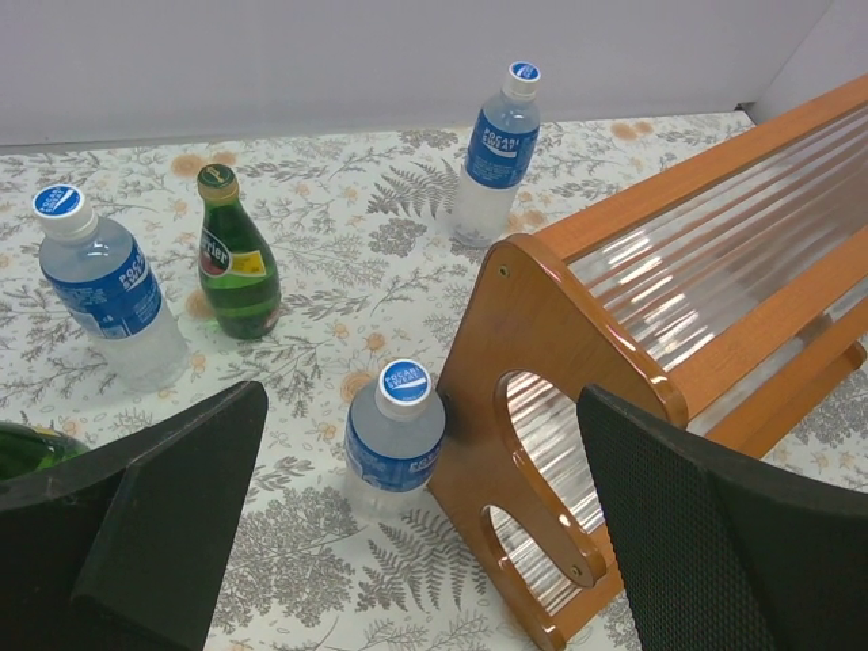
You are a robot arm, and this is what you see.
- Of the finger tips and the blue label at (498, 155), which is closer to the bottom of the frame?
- The finger tips.
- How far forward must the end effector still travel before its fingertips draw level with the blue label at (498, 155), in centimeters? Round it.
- 38 cm.
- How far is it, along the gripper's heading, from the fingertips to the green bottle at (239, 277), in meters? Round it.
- 0.23 m.
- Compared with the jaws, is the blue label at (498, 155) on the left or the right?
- Right.
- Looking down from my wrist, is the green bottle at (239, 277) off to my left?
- Yes.
